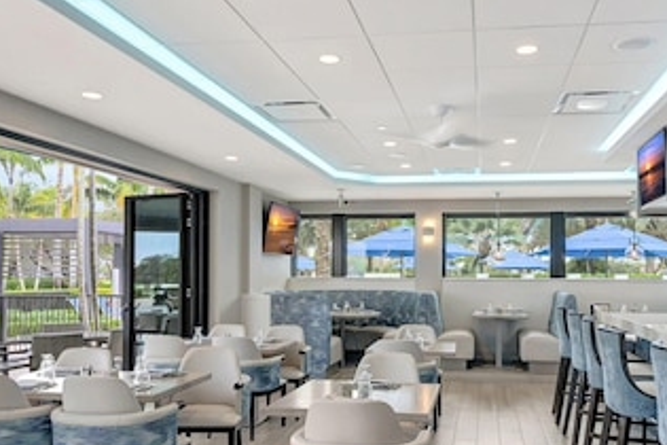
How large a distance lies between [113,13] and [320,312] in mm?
4977

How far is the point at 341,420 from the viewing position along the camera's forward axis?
281 centimetres

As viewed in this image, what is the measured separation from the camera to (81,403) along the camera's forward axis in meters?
3.68

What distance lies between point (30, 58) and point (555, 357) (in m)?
7.33

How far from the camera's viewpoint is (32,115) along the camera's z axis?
5.40 m

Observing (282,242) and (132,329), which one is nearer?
(132,329)

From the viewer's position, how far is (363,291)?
10.9 metres

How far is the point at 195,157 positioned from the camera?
7656 millimetres

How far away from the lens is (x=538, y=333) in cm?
912

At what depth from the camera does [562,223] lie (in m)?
10.9

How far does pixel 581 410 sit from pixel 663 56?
2.81 m

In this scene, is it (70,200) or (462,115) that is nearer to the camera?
(462,115)

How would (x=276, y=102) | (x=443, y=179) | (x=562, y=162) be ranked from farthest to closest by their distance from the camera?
(x=443, y=179) → (x=562, y=162) → (x=276, y=102)

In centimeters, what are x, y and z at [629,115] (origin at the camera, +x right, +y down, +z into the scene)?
(279, -100, 585)

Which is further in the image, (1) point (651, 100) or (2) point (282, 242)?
(2) point (282, 242)

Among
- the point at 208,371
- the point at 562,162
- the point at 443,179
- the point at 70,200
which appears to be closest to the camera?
the point at 208,371

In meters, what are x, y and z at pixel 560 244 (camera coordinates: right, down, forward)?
(3.99, 0.40, 10.86)

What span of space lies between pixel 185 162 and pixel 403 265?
16.4 ft

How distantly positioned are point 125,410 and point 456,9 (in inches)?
116

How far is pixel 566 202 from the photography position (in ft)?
35.4

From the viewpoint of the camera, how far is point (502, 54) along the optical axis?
4.42m

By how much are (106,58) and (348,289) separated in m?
7.47

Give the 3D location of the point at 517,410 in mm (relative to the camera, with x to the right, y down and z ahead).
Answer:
(2011, 2040, 6633)
